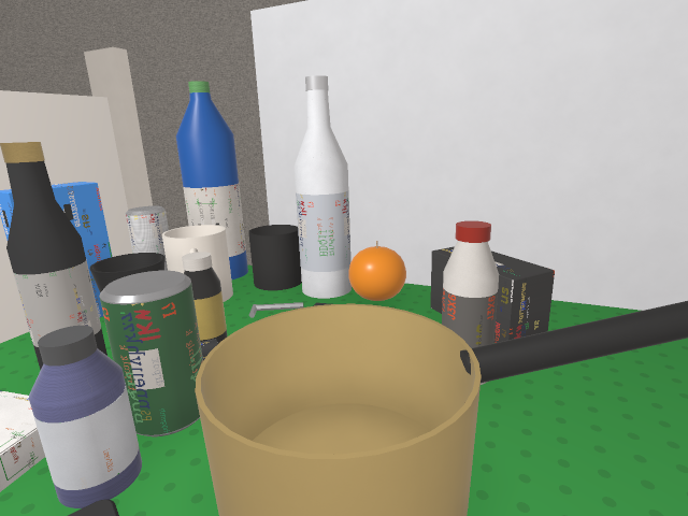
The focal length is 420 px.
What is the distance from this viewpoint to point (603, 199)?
2.358 ft

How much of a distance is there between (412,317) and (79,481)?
24.7 centimetres

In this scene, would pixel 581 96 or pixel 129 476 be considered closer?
pixel 129 476

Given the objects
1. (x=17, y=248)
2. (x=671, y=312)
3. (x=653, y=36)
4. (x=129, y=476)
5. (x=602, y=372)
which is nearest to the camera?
(x=671, y=312)

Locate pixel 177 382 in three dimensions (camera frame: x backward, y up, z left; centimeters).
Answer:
(-32.8, -9.7, 13.0)

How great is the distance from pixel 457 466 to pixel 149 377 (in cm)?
23.0

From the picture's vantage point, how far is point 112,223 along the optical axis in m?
0.855

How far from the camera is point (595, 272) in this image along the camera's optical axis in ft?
2.480

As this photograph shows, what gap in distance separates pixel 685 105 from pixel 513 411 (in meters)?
0.599

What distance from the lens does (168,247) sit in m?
0.572

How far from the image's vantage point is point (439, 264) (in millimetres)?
528

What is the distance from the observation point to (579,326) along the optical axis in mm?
263

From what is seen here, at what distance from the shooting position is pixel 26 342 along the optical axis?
0.505m

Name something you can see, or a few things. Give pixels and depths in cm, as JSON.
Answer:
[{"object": "bottle", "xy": [46, 252], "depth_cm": 38.2}, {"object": "hex key", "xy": [274, 306], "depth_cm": 57.0}, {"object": "pot", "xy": [371, 404], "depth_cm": 36.0}]

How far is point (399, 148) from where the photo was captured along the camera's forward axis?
0.840 m

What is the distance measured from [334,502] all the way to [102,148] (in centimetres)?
85.3

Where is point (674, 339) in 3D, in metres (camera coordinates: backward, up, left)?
(-0.256, -0.050, -0.202)

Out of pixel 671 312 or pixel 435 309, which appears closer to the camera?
pixel 671 312
